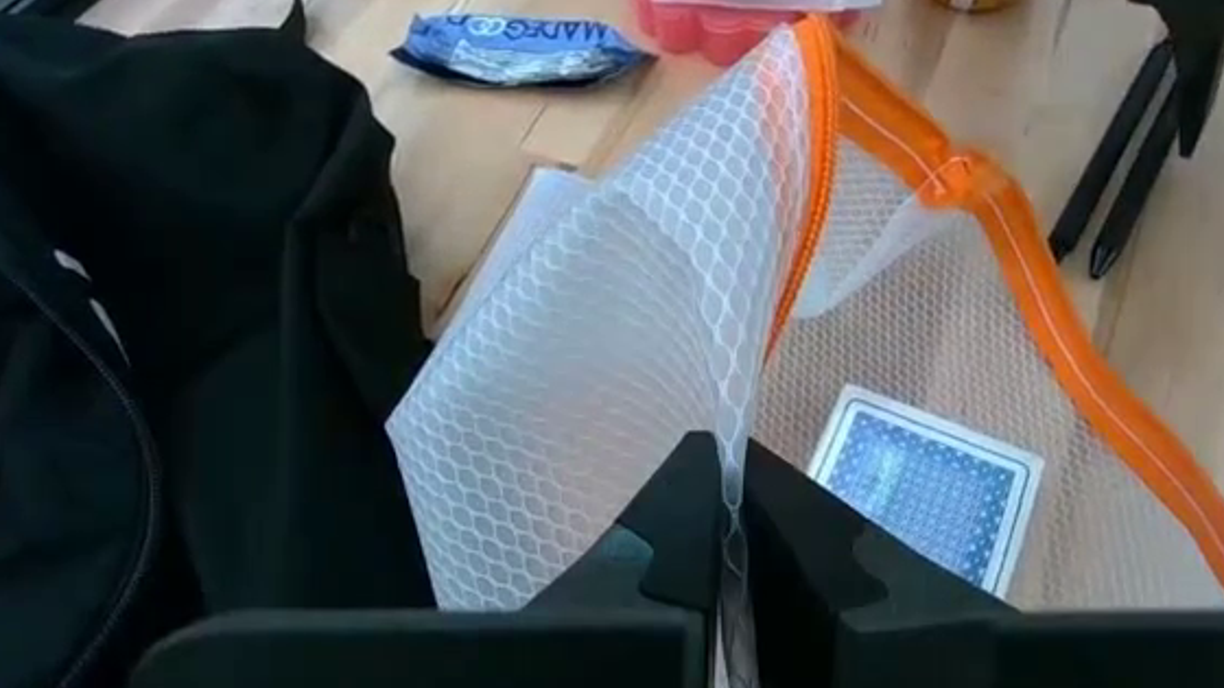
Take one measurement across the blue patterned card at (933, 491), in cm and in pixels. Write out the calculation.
Actual size: about 7.0 cm
Edge pixels: (819, 445), (1023, 528)
Size in the image = sqrt((1023 - 819)^2 + (528 - 445)^2) = 220 px
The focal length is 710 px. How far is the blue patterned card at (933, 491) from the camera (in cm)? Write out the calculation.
Distance = focal length * actual size / size in the image = 710 * 7.0 / 220 = 22.6 cm
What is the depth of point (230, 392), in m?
0.237
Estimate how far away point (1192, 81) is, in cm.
25.7
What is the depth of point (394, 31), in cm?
39.2
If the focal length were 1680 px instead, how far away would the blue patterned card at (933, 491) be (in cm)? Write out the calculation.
Distance = focal length * actual size / size in the image = 1680 * 7.0 / 220 = 53.5 cm
